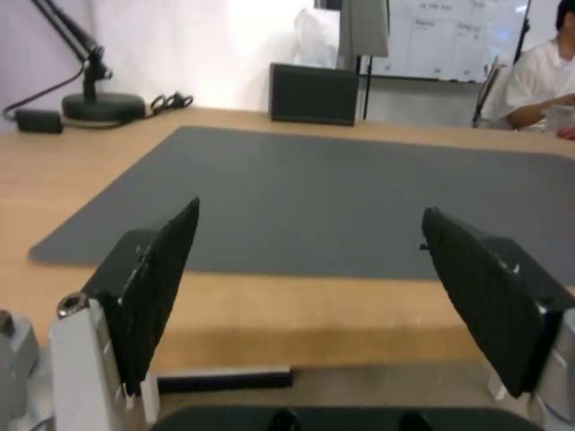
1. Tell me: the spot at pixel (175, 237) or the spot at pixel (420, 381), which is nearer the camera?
The spot at pixel (175, 237)
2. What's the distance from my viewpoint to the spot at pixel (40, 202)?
276 millimeters
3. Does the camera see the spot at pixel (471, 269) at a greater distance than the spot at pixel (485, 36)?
No
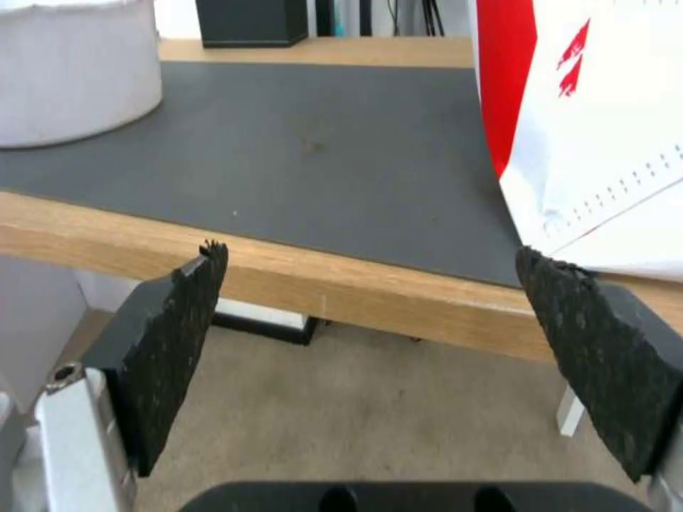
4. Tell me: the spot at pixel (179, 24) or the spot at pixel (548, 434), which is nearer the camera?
The spot at pixel (179, 24)
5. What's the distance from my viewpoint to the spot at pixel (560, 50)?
157 millimeters
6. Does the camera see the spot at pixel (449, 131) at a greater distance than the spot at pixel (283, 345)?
No
